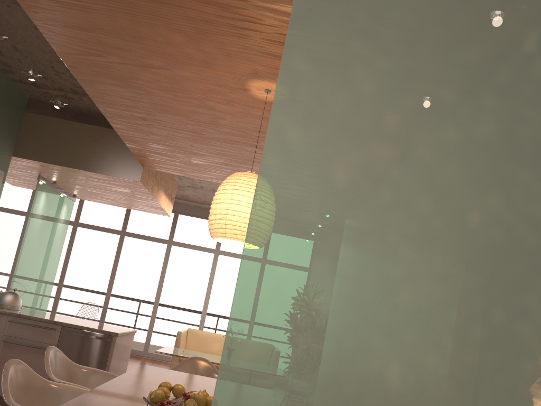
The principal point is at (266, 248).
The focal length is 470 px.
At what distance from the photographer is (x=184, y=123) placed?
154 inches

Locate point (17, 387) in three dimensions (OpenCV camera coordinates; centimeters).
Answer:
(-137, 76, 255)

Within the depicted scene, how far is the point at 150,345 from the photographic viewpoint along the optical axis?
9.65m

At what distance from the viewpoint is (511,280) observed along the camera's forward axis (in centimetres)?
19

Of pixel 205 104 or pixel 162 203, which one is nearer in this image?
pixel 205 104

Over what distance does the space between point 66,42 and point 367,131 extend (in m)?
3.28

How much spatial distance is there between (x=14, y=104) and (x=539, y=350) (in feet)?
20.7

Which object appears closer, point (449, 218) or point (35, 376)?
point (449, 218)

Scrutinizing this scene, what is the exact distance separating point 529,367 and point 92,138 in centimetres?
606

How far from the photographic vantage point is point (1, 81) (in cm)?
511

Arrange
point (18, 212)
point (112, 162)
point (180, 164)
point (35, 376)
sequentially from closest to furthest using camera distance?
point (35, 376) < point (180, 164) < point (112, 162) < point (18, 212)

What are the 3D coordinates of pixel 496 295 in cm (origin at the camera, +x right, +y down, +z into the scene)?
(9, 2, 19)

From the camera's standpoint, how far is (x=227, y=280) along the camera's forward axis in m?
9.88

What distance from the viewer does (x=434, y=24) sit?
0.67ft

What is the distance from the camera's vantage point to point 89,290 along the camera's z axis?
32.0 feet

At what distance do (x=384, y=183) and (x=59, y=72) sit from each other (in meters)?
5.45

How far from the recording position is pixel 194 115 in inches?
146

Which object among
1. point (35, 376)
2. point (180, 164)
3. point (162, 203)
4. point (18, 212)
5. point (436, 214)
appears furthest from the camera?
point (18, 212)

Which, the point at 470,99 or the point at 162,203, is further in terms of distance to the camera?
the point at 162,203

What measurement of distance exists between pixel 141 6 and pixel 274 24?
2.30ft

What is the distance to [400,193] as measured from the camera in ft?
0.63

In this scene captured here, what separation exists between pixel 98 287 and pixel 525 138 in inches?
405

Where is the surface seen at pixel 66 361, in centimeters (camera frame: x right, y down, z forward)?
(-146, 83, 340)
